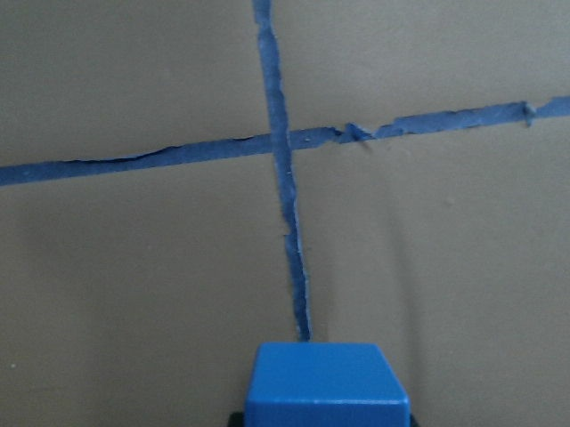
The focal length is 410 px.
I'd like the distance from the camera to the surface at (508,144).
7.8 inches.
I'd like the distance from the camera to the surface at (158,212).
7.9 inches.
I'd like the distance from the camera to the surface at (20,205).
7.9 inches.
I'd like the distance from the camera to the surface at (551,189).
7.8 inches.
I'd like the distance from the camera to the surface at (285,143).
7.9 inches.
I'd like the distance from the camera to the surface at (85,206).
7.9 inches.
